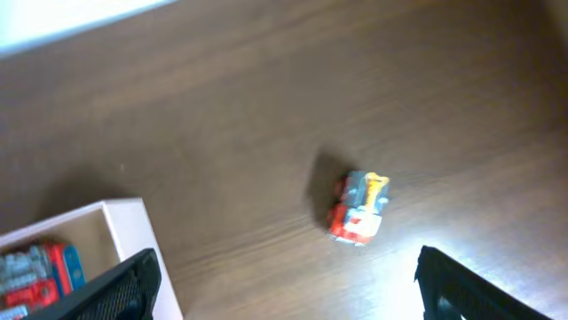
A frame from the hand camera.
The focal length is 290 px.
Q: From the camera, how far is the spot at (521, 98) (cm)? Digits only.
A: 46.8
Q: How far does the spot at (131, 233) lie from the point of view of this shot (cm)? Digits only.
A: 36.0
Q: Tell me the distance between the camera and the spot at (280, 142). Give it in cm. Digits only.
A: 44.6
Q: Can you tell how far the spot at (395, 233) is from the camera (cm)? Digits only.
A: 43.7
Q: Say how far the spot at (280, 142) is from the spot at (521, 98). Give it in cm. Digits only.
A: 40.4
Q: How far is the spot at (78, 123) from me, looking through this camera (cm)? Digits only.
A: 44.0
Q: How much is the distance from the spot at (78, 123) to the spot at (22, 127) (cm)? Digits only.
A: 8.6
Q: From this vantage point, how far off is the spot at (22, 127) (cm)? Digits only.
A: 43.9
